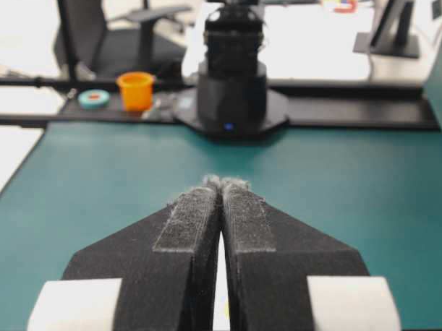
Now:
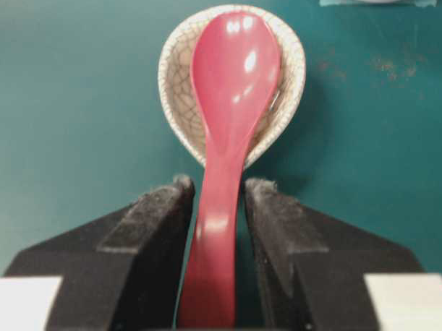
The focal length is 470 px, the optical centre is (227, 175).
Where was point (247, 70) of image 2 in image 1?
out of view
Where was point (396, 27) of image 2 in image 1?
out of view
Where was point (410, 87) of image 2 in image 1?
out of view
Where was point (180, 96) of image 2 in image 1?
out of view
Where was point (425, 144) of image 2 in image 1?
out of view
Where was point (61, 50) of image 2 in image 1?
out of view
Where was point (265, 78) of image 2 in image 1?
out of view
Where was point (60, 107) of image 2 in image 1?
out of view
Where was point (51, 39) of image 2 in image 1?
out of view
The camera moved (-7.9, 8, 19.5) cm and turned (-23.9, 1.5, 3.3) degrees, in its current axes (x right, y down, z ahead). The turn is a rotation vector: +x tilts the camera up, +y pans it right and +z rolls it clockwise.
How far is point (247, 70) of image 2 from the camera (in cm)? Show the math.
Same point in image 1: out of view, so can't triangulate
Estimated depth ≈ 20.7 cm
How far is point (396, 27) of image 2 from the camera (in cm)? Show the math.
Same point in image 1: out of view, so can't triangulate
Estimated depth ≈ 26.0 cm
